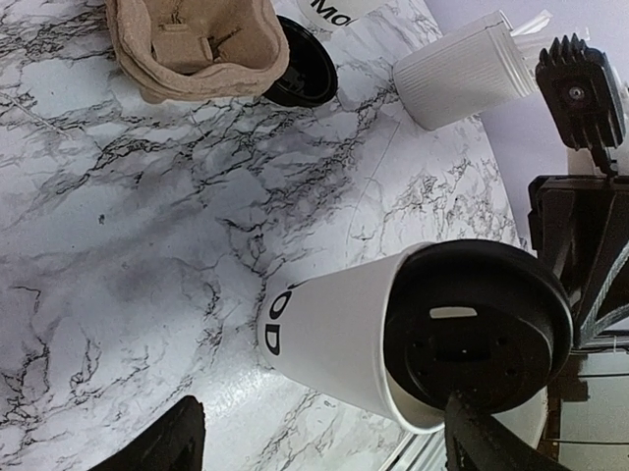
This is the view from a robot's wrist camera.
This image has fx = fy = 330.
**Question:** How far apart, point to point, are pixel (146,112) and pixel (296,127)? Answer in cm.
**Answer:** Around 12 cm, point to point.

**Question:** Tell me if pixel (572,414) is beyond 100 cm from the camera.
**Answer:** Yes.

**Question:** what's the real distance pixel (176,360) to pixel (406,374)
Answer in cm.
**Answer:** Looks like 12 cm.

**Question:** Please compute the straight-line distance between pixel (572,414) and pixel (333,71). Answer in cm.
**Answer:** I'd say 343 cm.

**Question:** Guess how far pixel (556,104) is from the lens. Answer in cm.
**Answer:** Estimated at 12 cm.

